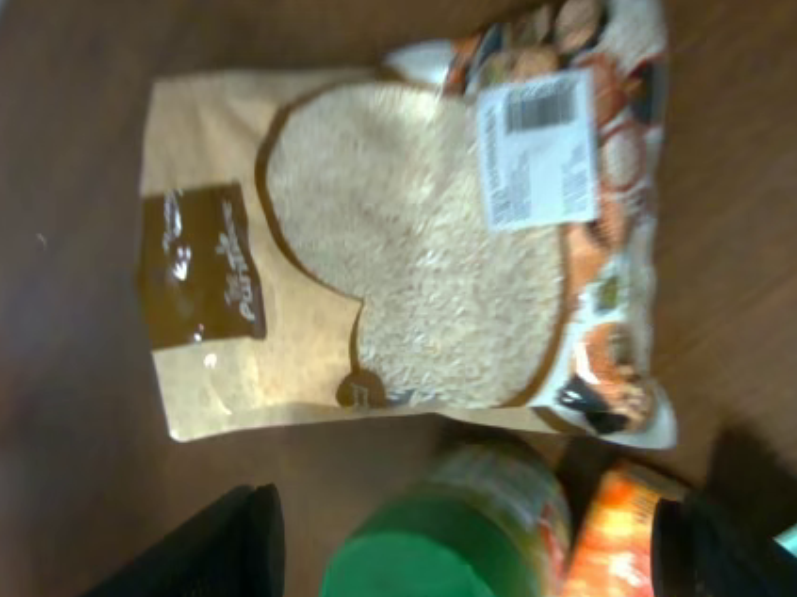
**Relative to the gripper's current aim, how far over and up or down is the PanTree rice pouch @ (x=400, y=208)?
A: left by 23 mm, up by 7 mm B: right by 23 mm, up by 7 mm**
A: left by 23 mm, up by 7 mm

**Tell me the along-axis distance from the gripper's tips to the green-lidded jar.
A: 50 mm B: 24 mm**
A: 50 mm

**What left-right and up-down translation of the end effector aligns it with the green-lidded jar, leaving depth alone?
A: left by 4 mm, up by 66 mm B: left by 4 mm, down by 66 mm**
B: left by 4 mm, down by 66 mm

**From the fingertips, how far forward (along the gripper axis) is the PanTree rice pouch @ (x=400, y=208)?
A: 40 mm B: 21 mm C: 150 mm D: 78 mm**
C: 150 mm

